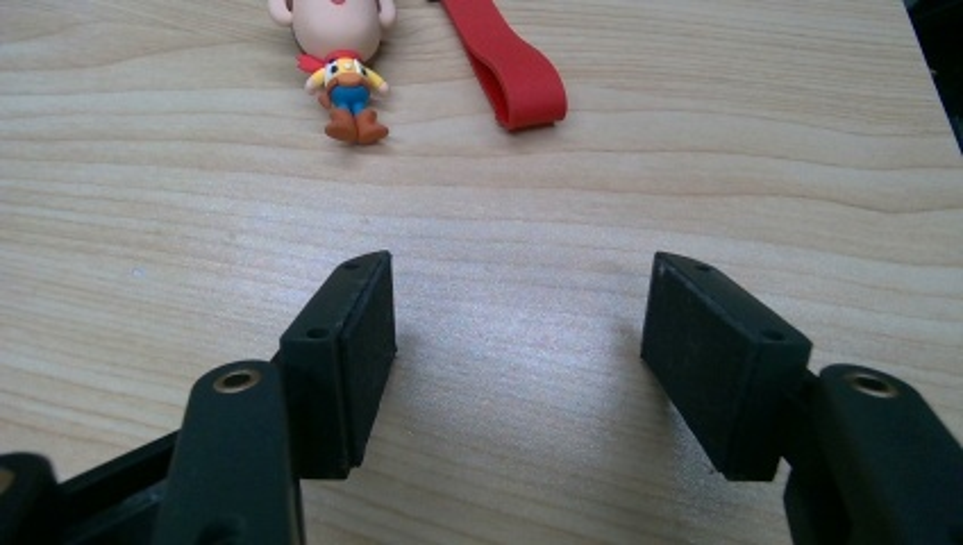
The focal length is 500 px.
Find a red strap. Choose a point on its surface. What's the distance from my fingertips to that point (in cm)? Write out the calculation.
Where the fingertips would meet: pixel (519, 301), depth ≈ 11.2 cm
Red strap: pixel (516, 73), depth ≈ 13.3 cm
Forward = object depth - fingertip depth = 13.3 - 11.2 = 2.1 cm
Right of the fingertips ≈ 0.1 cm
Down from the fingertips ≈ -6.0 cm
Total distance = √(forward² + right² + down²) = √(2.1² + 0.1² + (-6.0)²) = 6.4 cm
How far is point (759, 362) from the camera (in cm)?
6.5
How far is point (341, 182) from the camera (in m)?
0.132
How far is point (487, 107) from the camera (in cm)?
14.6
